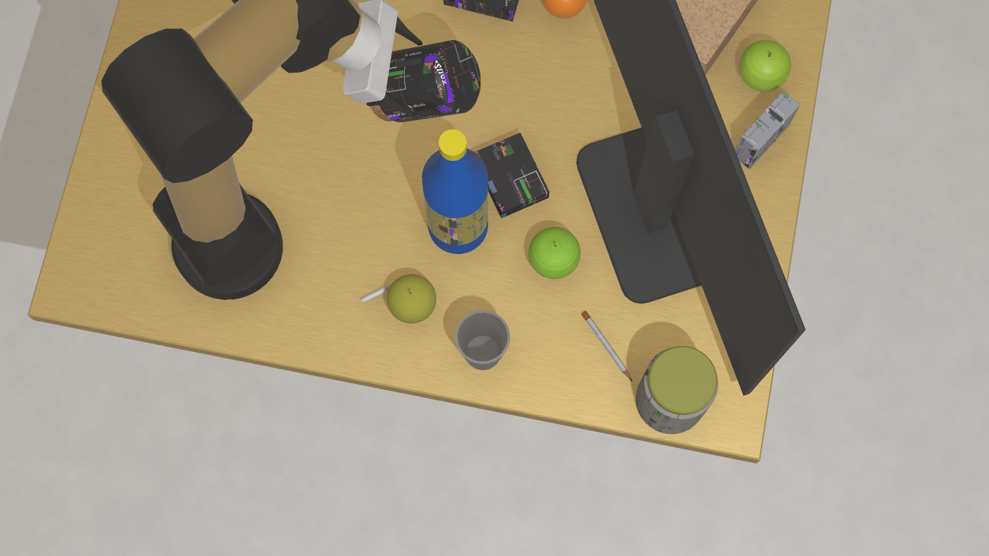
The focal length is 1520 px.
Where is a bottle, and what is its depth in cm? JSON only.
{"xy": [455, 195], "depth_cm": 171.5}
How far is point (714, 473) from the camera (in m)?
2.556
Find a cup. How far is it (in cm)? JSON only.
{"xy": [482, 339], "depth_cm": 188.0}
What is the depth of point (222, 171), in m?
1.598
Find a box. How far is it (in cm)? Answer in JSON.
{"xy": [766, 129], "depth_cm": 188.2}
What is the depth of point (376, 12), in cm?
175.2
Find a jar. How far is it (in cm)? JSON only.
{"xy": [677, 389], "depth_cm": 173.4}
